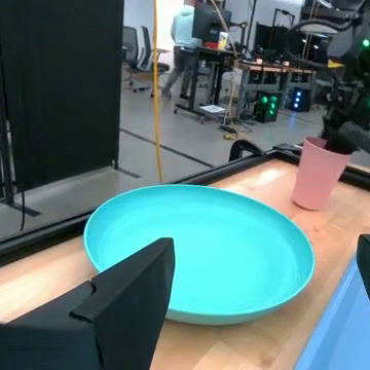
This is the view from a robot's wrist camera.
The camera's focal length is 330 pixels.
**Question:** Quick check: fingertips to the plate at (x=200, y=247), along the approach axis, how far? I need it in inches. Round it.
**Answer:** approx. 10 in

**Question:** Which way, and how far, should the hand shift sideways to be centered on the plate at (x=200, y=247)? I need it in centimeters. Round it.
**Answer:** 5 cm to the left

